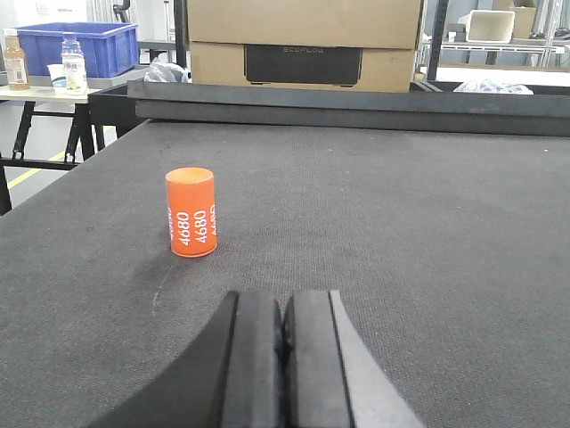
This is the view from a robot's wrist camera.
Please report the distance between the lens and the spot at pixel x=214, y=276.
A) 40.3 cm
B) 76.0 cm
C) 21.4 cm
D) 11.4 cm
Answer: A)
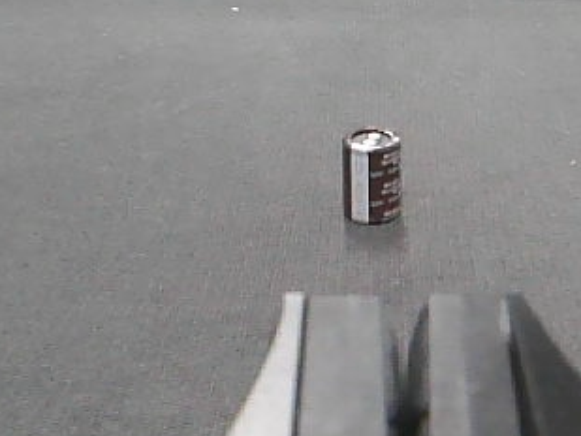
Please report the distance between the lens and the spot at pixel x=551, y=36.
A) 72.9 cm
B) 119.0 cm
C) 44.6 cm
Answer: A)
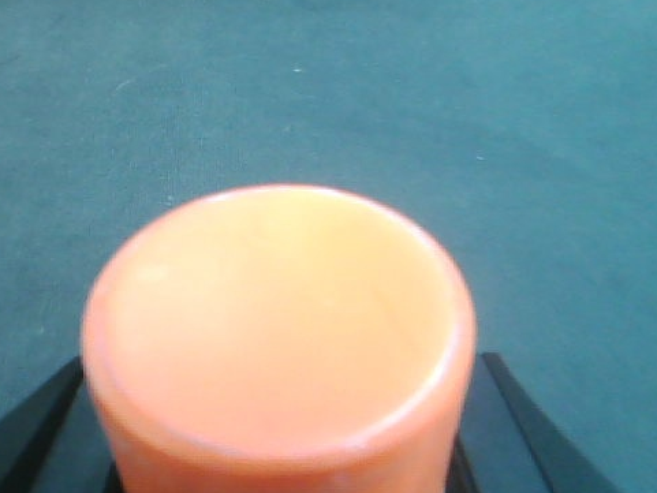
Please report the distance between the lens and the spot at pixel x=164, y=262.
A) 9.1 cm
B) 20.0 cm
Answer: A)
